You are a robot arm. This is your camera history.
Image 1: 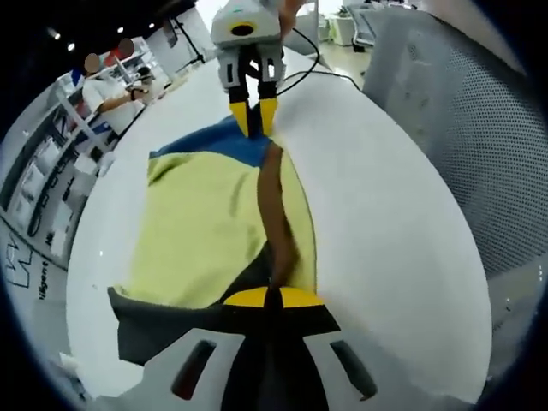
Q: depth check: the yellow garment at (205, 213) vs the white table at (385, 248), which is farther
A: yellow garment
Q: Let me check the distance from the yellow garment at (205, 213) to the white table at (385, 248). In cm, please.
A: 17.4
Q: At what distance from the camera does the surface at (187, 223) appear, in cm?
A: 18.7
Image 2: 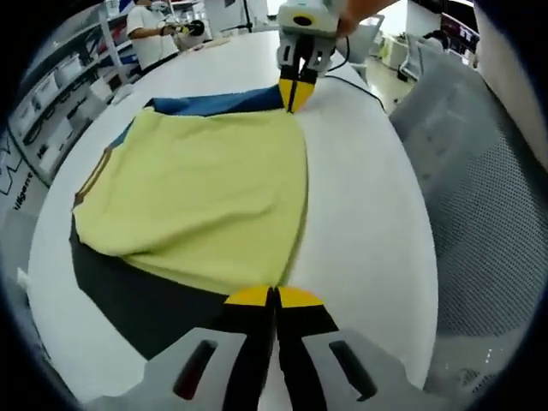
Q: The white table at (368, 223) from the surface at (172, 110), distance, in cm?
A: 35.5
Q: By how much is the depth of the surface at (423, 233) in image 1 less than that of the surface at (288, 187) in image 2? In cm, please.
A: 5.8
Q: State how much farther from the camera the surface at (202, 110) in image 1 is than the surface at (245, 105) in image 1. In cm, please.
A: 17.8
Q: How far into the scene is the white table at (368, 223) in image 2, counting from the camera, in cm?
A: 14.7
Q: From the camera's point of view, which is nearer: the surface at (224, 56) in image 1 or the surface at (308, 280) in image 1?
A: surface at (308, 280) in image 1
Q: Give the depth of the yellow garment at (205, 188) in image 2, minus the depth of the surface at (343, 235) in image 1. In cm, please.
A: 4.1
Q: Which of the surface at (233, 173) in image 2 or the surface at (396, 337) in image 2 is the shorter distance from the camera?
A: surface at (396, 337) in image 2
